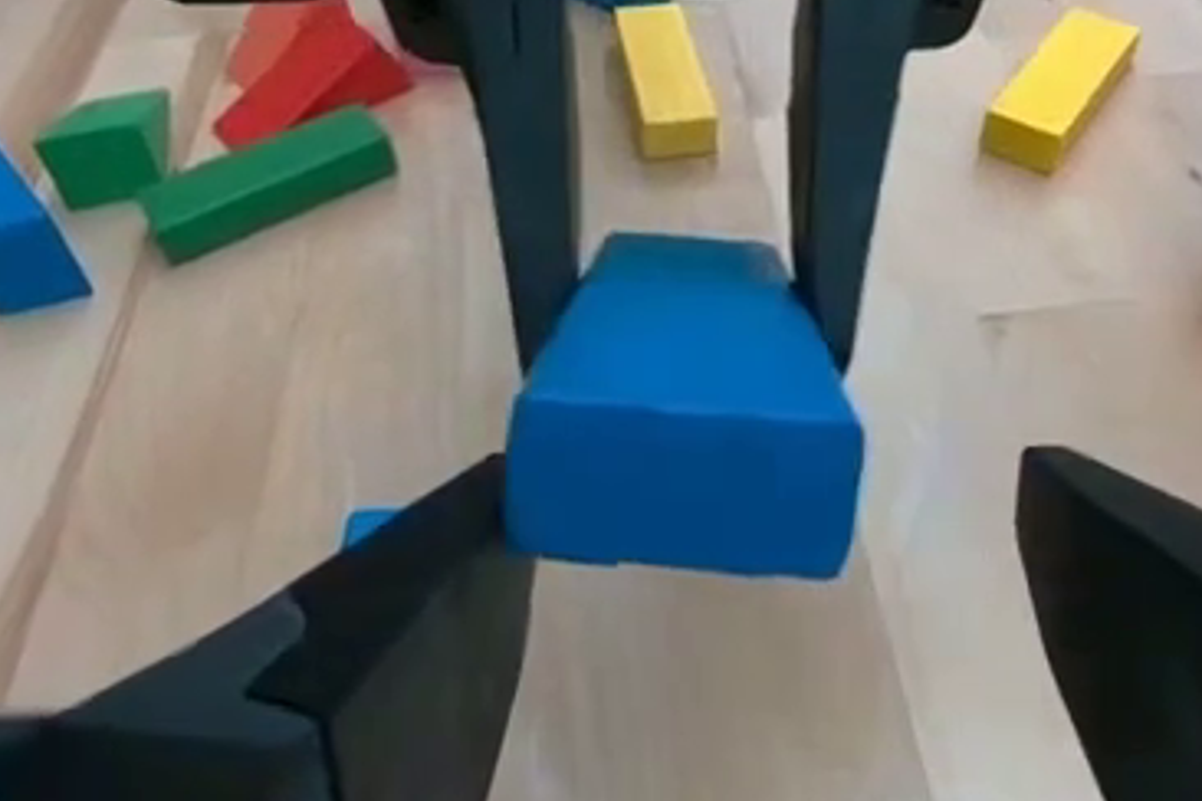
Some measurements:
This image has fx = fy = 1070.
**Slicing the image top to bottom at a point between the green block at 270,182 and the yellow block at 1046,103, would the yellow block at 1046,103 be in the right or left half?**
right

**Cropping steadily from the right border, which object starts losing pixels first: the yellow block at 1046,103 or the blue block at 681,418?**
the yellow block

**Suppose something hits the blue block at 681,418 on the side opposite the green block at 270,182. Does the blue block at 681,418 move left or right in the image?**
left

